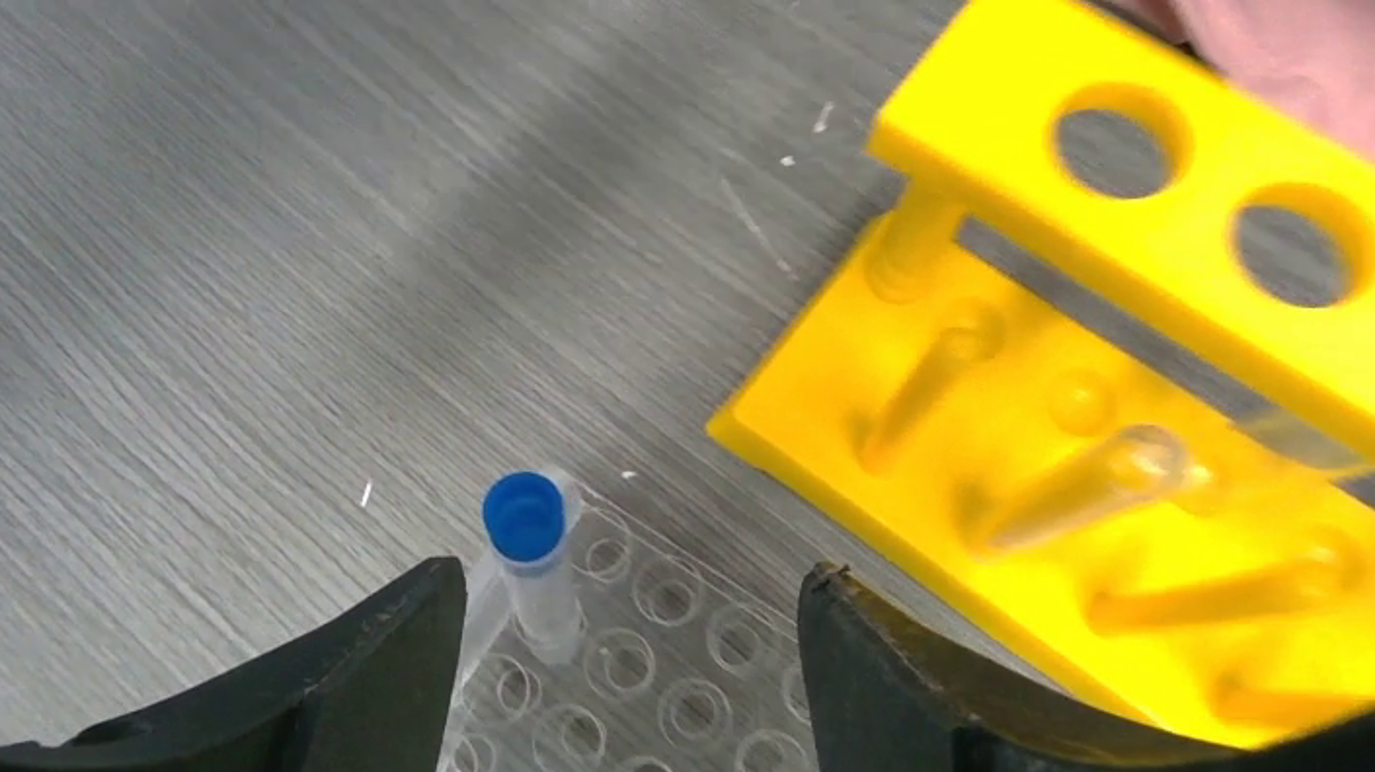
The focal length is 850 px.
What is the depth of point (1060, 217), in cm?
13.4
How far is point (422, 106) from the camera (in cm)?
25.1
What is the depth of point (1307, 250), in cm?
22.6
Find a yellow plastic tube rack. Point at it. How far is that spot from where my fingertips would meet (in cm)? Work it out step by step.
Where the fingertips would meet: pixel (624, 581), depth ≈ 14.9 cm
Yellow plastic tube rack: pixel (1171, 564), depth ≈ 19.4 cm
Ahead = object depth - fingertip depth = 19.4 - 14.9 = 4.5 cm
Right of the fingertips ≈ 12.6 cm
Down from the fingertips ≈ 0.2 cm
Total distance = √(ahead² + right² + down²) = √(4.5² + 12.6² + 0.2²) = 13.4 cm
